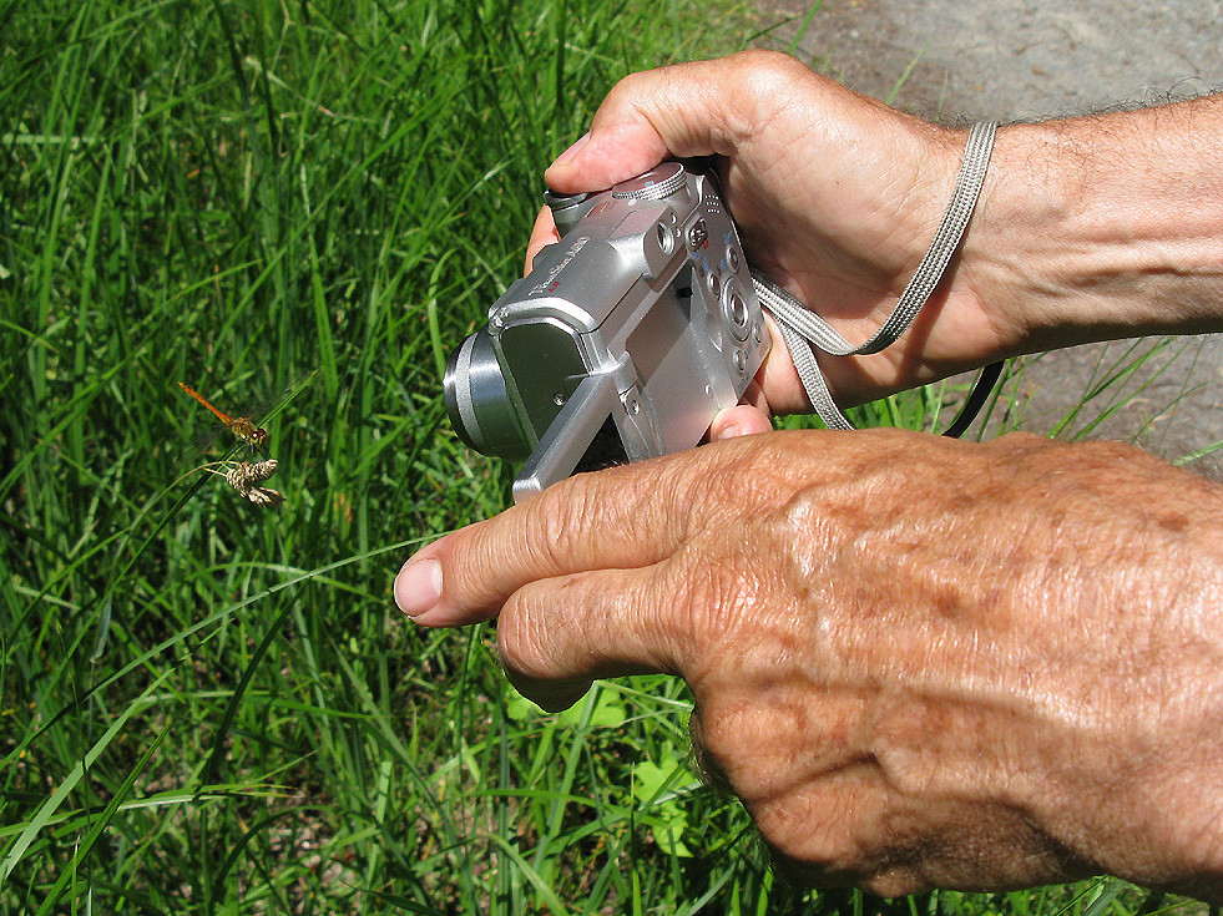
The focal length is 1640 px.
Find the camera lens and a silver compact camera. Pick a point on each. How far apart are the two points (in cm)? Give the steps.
Camera lens: pixel (483, 400), depth ≈ 47.9 cm
Silver compact camera: pixel (613, 334), depth ≈ 45.2 cm
Gap in the image plane ≈ 4.2 cm
Depth gap = 47.9 − 45.2 = 2.7 cm
Total distance = √(gap in the image plane² + depth gap²) = √(4.2² + 2.7²) = 5.0 cm
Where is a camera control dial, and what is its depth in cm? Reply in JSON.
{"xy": [652, 183], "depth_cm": 50.8}
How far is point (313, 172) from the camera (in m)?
0.670
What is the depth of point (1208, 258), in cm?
52.4
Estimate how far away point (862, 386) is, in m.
0.614
